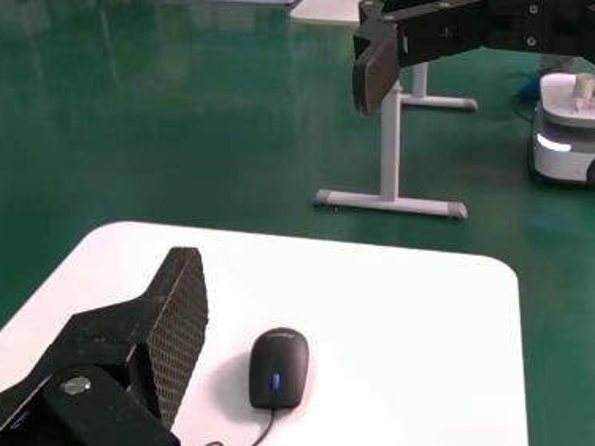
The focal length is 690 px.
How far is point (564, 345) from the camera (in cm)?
210.4
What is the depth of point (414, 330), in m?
0.82
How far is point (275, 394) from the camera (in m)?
0.70
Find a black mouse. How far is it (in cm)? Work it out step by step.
Location: (276, 367)
Opposite edges: (279, 329), (279, 410)
Span in the image = 410 − 329 = 81 px
True span ≈ 8.4 cm
Depth = focal length × true span ÷ span in the image = 690 × 8.4 ÷ 81 = 71.6 cm
